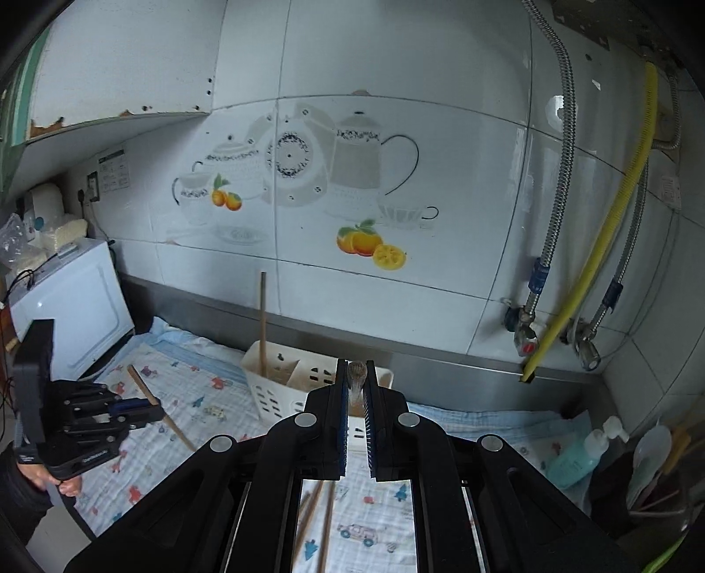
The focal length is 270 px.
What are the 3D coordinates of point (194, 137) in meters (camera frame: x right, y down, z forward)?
(-0.265, -0.272, 0.338)

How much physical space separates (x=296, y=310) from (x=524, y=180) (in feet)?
1.334

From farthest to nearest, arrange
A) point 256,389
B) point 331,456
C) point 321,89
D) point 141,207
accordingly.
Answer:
point 141,207 > point 256,389 > point 321,89 > point 331,456

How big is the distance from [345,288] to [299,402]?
183mm

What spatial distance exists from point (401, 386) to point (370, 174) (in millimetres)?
343

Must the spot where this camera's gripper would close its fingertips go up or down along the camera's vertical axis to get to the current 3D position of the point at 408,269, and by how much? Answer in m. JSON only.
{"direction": "up", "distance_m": 0.079}

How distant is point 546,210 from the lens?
27.5cm

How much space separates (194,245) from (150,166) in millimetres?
206

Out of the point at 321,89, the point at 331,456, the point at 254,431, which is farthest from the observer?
the point at 254,431

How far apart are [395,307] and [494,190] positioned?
0.224 meters

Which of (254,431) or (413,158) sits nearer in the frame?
(413,158)

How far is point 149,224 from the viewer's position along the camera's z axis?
455 mm

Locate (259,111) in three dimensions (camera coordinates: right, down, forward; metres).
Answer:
(-0.132, -0.268, 0.302)

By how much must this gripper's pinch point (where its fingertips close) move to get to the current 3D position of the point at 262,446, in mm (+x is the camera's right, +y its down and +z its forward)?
(-26, 5, -63)

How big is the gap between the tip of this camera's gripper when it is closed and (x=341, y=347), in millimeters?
317

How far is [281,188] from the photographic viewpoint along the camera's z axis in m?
0.358

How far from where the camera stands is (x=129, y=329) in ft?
1.718

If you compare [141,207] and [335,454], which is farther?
[141,207]

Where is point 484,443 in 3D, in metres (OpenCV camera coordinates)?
(0.038, 0.041, 0.064)

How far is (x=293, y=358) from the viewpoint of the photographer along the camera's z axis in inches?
14.67

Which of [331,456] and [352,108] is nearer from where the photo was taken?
[331,456]

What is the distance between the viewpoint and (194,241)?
1.460 ft

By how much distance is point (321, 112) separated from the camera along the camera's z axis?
0.290 m

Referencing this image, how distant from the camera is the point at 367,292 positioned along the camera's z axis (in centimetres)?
40.9

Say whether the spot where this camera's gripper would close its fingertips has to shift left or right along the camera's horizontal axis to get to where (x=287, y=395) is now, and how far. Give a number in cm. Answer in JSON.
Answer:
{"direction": "left", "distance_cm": 8.1}

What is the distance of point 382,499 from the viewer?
308 millimetres

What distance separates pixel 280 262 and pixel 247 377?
186 millimetres
